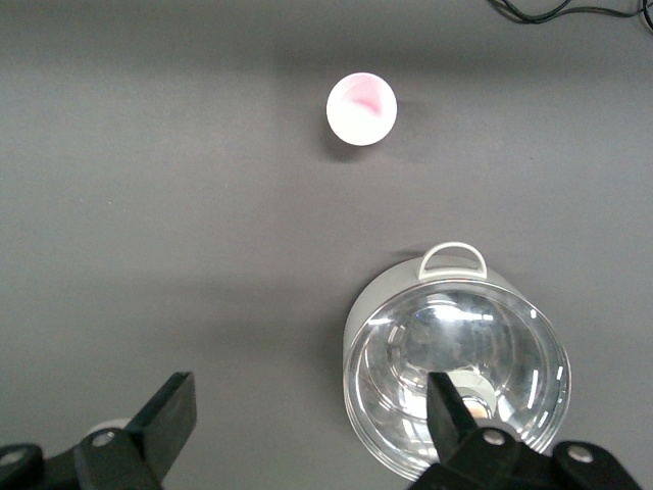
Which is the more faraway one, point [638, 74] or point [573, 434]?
point [573, 434]
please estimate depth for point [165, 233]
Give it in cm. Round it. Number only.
56
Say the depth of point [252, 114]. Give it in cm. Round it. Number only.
52
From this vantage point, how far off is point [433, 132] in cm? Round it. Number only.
51
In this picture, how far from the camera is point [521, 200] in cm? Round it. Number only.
51
